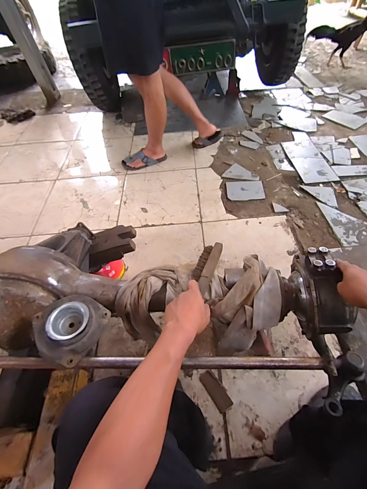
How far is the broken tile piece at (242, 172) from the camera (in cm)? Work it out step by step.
Edge pixels: (223, 173), (259, 179)
Actual span ≈ 20.4 cm
Span in the image = √((259 - 223)² + (179 - 173)²) = 36 px
Focal length ≈ 240 px
Distance = focal length × actual span / span in the image = 240 × 20.4 / 36 = 136.0 cm
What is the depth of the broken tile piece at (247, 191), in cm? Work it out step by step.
Edge pixels: (226, 191), (264, 190)
Actual span ≈ 19.9 cm
Span in the image = √((264 - 226)² + (191 - 190)²) = 38 px
Distance = focal length × actual span / span in the image = 240 × 19.9 / 38 = 125.7 cm
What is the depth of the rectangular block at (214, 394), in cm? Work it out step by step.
Edge pixels: (204, 371), (228, 410)
Actual span ≈ 13.5 cm
Span in the image = √((228 - 204)² + (410 - 371)²) = 46 px
Distance = focal length × actual span / span in the image = 240 × 13.5 / 46 = 70.4 cm
